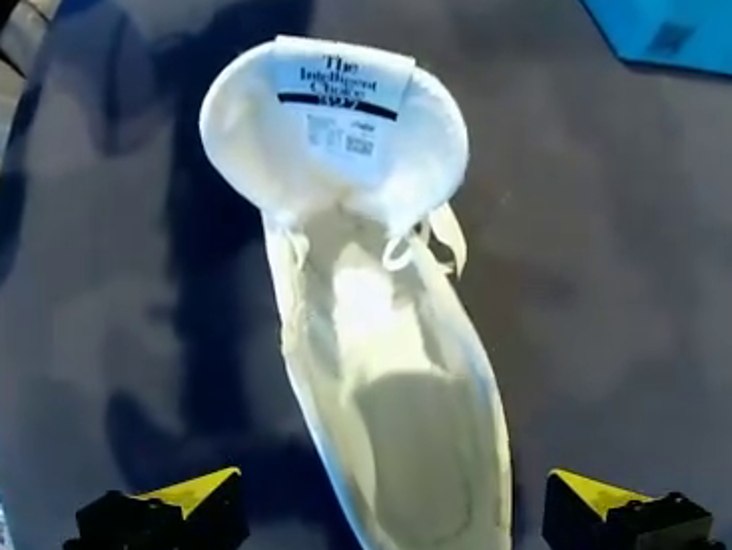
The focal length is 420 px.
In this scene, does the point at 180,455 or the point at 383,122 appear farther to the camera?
the point at 180,455

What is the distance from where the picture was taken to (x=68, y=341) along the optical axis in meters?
0.271

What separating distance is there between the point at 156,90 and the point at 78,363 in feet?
0.795

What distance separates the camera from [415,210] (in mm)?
145

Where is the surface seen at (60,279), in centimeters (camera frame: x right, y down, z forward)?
(-25.7, -0.4, 28.6)

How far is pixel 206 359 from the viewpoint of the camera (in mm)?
257

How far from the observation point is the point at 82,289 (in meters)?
0.281

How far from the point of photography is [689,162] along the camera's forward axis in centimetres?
26.1

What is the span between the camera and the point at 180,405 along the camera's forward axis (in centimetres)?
25.0

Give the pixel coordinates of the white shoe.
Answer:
(381, 373)

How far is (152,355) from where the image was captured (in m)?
0.261

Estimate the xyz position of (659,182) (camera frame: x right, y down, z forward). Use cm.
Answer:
(22.0, -7.8, 25.9)

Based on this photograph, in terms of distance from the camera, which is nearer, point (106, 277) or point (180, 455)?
point (180, 455)

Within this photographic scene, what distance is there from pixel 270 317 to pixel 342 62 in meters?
0.189

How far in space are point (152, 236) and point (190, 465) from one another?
0.165 metres

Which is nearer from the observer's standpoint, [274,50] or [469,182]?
[274,50]

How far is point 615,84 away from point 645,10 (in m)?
0.076

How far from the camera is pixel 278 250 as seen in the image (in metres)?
0.162
